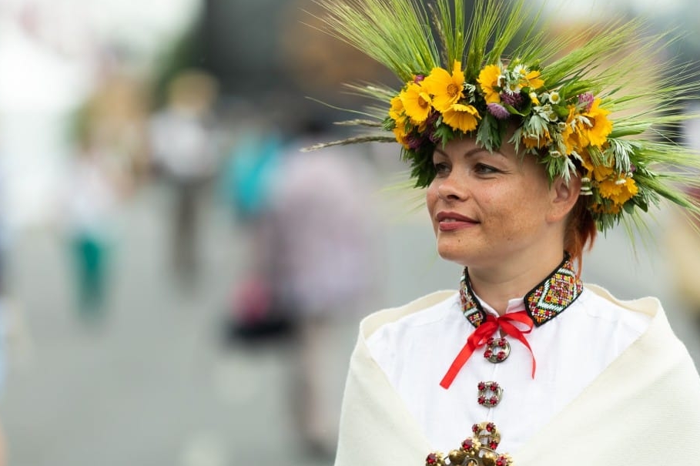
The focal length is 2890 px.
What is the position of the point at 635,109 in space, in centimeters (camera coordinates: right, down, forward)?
(59, -25, 596)

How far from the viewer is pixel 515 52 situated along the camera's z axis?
5.85 m

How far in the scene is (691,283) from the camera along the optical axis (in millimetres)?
12938

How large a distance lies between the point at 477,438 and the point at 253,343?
1301cm

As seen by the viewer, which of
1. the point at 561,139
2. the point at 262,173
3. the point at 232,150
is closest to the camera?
the point at 561,139

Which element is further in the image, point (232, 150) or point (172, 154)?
point (232, 150)

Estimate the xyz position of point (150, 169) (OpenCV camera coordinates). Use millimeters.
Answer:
(-2925, -926, 42364)

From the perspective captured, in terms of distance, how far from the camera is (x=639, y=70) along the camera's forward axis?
5.99 m

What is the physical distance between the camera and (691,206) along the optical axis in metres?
5.82

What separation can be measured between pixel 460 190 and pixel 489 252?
0.15 metres

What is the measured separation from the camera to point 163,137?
3344 centimetres

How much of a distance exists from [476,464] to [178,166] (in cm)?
2723

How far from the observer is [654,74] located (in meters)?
6.01

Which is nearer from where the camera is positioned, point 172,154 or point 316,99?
point 316,99

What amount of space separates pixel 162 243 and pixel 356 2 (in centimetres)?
4656

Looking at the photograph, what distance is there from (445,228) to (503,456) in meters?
0.50

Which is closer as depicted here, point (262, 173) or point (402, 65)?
point (402, 65)

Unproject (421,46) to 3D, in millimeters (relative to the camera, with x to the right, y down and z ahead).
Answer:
(149, -387, 6003)

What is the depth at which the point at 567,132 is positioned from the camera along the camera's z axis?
18.4ft

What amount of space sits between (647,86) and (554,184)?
367 millimetres

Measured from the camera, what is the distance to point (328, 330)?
18.0 metres

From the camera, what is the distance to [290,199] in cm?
1750

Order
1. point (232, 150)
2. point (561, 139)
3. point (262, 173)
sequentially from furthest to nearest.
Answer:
point (232, 150)
point (262, 173)
point (561, 139)
